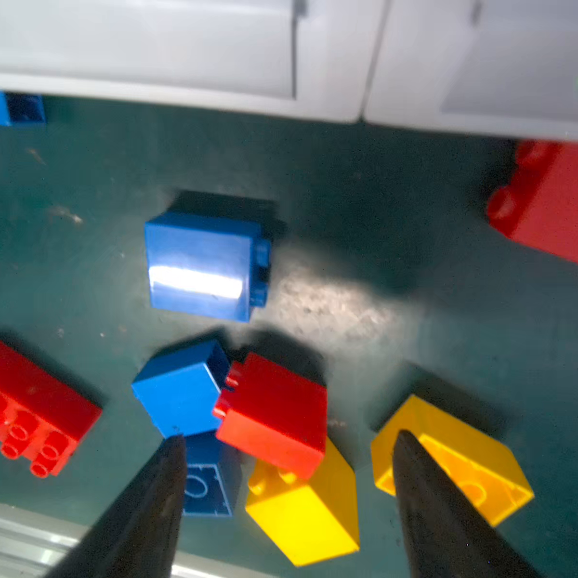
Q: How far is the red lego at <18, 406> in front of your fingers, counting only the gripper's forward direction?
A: 4.6 centimeters.
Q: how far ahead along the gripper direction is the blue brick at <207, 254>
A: 4.2 centimeters.
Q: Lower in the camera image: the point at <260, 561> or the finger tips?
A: The point at <260, 561>.
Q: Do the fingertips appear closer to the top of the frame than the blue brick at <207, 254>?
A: No.
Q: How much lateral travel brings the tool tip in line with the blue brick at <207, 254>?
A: 2.4 centimeters left.
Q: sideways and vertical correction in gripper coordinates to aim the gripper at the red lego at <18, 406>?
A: 12.0 centimeters left, 3.3 centimeters down.
